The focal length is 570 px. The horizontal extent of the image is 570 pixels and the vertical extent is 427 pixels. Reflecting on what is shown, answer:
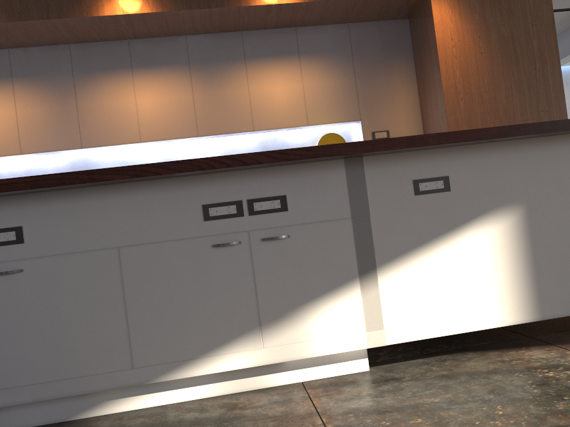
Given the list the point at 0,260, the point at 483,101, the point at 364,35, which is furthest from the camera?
the point at 364,35

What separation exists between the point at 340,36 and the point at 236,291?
137 inches

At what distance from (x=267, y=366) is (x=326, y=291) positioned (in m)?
0.40

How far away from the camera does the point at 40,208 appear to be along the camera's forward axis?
2.26 meters

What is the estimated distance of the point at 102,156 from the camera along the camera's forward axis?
5118 millimetres

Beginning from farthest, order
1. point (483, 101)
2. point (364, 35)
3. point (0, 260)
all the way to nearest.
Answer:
point (364, 35), point (483, 101), point (0, 260)

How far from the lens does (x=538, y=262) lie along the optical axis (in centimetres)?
246

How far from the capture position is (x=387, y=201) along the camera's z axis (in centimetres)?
240

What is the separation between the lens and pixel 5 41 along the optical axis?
469 centimetres

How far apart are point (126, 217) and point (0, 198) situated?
476mm

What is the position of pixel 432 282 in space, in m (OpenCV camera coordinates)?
(0.63, 0.29, 2.41)

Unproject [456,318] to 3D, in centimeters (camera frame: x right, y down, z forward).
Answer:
(74, 45, 241)

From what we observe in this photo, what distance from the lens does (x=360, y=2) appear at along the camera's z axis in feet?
15.4

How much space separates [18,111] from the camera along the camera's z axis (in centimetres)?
483

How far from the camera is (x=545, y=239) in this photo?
247 cm

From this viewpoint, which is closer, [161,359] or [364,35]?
[161,359]

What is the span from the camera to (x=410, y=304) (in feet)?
7.85

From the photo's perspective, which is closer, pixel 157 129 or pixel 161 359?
pixel 161 359

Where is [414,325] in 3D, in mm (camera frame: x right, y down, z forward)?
(549, 477, 2392)

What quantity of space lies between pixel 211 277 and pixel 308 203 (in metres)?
0.50

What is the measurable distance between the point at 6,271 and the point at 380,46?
395 cm

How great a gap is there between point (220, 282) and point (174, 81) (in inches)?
122
